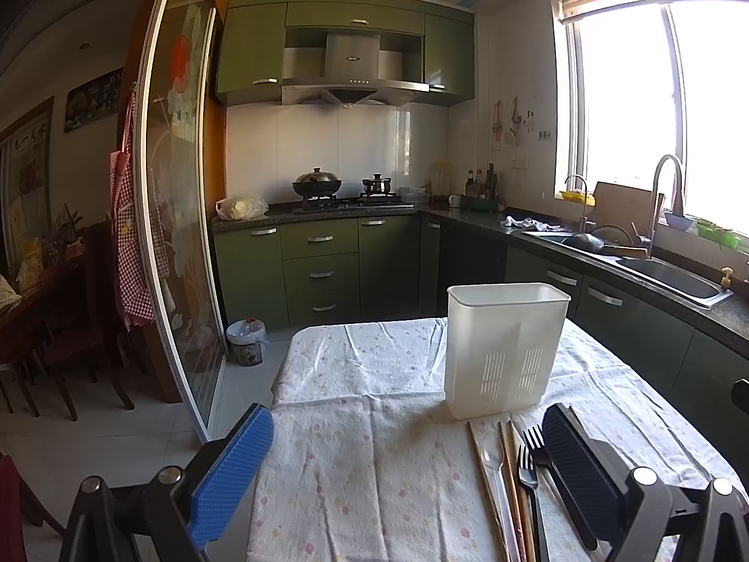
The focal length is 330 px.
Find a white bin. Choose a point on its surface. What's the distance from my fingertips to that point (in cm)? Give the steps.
Where the fingertips would meet: pixel (406, 402), depth ≈ 13.1 cm
White bin: pixel (504, 329), depth ≈ 34.6 cm
Ahead = object depth - fingertip depth = 34.6 - 13.1 = 21.5 cm
Right of the fingertips ≈ 10.8 cm
Down from the fingertips ≈ -2.1 cm
Straight-line distance = √(ahead² + right² + down²) = √(21.5² + 10.8² + (-2.1)²) = 24.2 cm
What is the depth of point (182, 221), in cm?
115.1
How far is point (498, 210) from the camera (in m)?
2.04
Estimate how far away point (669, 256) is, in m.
0.99
